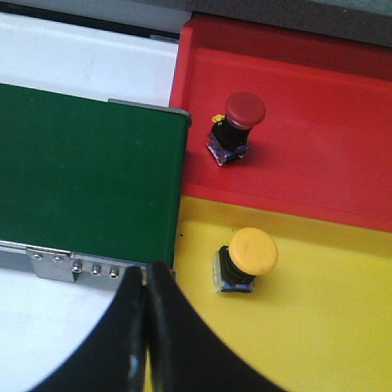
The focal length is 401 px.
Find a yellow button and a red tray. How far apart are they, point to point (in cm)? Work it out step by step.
Yellow button: at (251, 251), depth: about 31.0 cm
Red tray: at (341, 163), depth: about 44.4 cm
Difference across the image: about 15.4 cm
Depth difference = 44.4 - 31.0 = 13.4 cm
Straight-line distance = sqrt(difference across the image^2 + depth difference^2) = sqrt(15.4^2 + 13.4^2) = 20.4 cm
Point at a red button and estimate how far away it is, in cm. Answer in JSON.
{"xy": [243, 111], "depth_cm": 37.0}
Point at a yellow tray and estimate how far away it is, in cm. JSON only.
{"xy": [341, 327], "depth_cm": 35.7}
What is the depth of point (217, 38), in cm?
50.3
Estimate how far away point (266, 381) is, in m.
0.062
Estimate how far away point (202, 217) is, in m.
0.393
